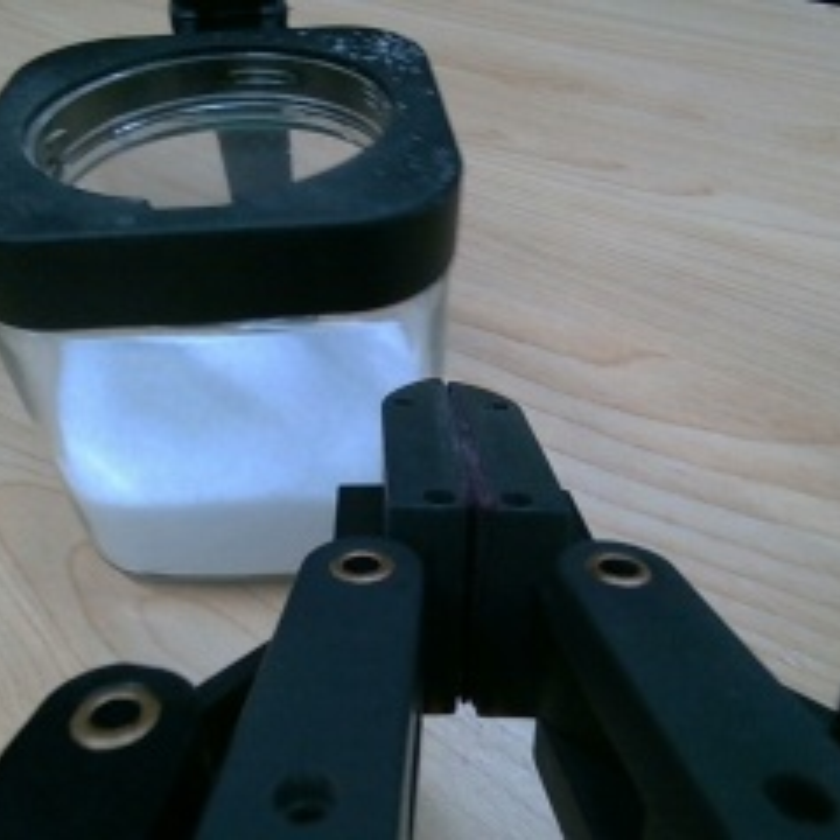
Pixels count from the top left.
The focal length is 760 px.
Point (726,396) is 0.0 inches above the table.
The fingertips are 1.8 inches off the table.
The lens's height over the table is 5.1 inches.
